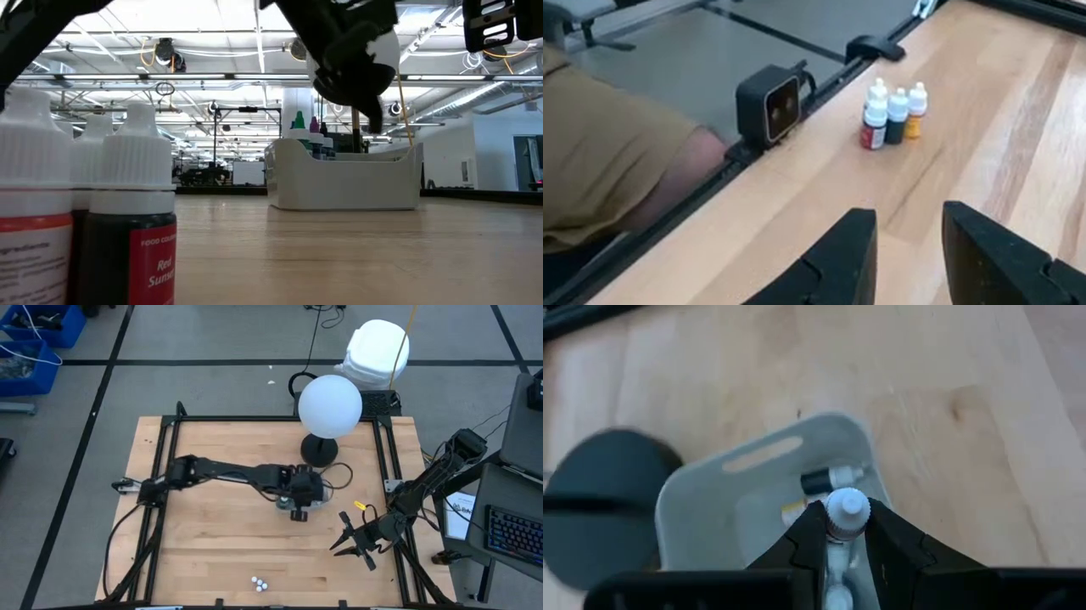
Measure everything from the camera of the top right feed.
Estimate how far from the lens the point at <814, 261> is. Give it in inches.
2.9 in

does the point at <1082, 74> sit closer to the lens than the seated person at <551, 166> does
No

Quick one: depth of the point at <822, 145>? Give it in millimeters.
373 mm

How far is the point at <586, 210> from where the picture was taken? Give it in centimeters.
43.7 cm

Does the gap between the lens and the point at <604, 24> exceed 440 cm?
No

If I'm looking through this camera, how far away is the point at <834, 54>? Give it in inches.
84.5 in

